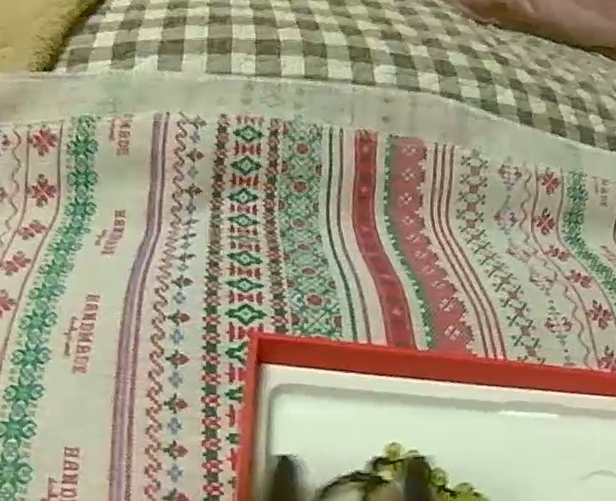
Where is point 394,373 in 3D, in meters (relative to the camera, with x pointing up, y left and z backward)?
(-0.039, -0.028, -0.164)

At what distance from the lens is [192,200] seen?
273mm

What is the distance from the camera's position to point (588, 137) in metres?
0.362

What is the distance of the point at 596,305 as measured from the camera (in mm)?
260

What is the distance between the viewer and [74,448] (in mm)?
165

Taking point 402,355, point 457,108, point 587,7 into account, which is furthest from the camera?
point 587,7

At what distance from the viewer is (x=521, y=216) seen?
314 mm

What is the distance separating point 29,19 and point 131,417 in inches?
10.94

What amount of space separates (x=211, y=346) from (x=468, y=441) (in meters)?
0.106

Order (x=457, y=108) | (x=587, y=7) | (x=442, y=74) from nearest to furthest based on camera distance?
(x=457, y=108) → (x=442, y=74) → (x=587, y=7)

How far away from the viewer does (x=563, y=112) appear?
0.364 metres

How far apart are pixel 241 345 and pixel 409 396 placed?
0.076 meters

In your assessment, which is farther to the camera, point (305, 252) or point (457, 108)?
point (457, 108)

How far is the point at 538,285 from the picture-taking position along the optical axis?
0.867 feet

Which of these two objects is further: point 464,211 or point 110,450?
point 464,211

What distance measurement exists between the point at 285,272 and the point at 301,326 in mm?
35

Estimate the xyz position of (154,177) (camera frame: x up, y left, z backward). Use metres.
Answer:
(0.041, 0.082, -0.269)

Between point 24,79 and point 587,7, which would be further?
point 587,7

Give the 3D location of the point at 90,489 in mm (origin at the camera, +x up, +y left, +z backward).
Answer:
(-79, 77, -156)

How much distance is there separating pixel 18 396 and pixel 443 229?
23.8 cm

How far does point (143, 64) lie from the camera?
0.297 metres

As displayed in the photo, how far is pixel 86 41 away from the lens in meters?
0.307

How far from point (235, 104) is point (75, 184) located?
0.320 feet
